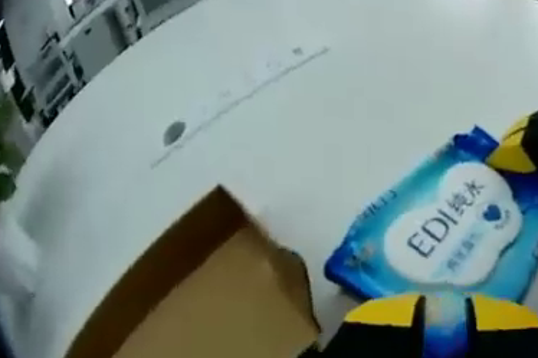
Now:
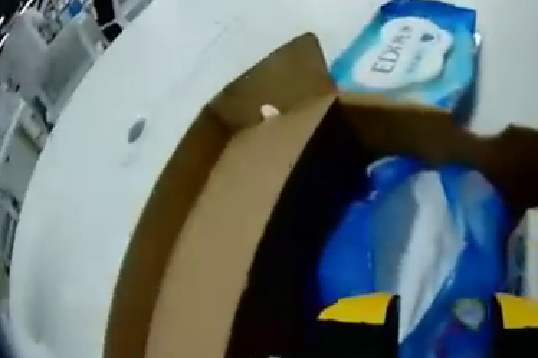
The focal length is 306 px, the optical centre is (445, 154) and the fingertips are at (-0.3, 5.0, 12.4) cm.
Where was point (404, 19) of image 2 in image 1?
[479, 167]
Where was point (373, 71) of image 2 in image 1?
[408, 246]
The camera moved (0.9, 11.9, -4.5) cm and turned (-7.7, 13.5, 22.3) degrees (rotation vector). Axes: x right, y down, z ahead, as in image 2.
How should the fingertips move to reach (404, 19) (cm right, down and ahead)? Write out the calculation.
Same point in image 1: (479, 167)
Lens distortion: too large to triangulate
Depth ≈ 29.2 cm
Right of the camera ≈ -4.2 cm
Down from the camera ≈ -14.0 cm
From the fingertips = (right, down, depth) - fingertips = (-4.2, -14.0, 29.2) - (-0.3, 5.0, 12.4) = (-3.9, -19.0, 16.8) cm
Between the fingers? no
